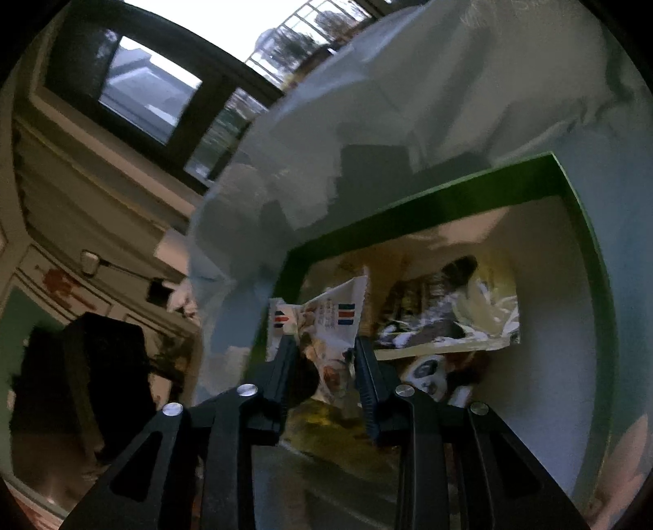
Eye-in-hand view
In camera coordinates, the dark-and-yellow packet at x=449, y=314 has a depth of 5.8 inches.
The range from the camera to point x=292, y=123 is 12.9 inches.
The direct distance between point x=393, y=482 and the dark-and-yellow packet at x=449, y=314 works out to 4.4 inches.
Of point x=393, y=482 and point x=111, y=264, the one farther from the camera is point x=111, y=264.
